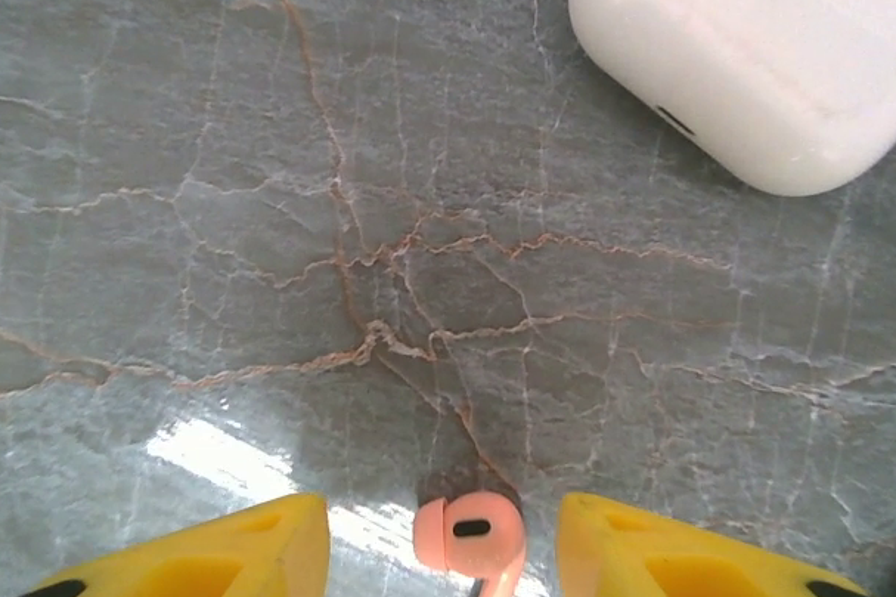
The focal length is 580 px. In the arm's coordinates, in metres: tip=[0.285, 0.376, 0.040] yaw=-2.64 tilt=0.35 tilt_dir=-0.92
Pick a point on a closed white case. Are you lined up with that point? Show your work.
Closed white case: at (746, 55)
Spot straight below the gripper: (448, 465)
Gap right in the picture ~ 0.045 m
Gap up in the picture ~ 0.072 m
Picture right, in the arm's axes = (cos(yaw), sin(yaw)) = (cos(-2.64), sin(-2.64)) = (-0.877, -0.481)
Picture up, in the arm's axes = (-sin(yaw), cos(yaw)) = (0.481, -0.877)
Move = gap right * picture right + gap up * picture up = 0.045 * (-0.877, -0.481) + 0.072 * (0.481, -0.877) = (-0.005, -0.085) m
New position = tip + move = (0.285, 0.376) + (-0.005, -0.085) = (0.280, 0.291) m
Length of the move = sqrt((-0.005)**2 + (-0.085)**2) = 0.085 m
Lined up (within 0.02 m)? 0.085 >= 0.02, so no
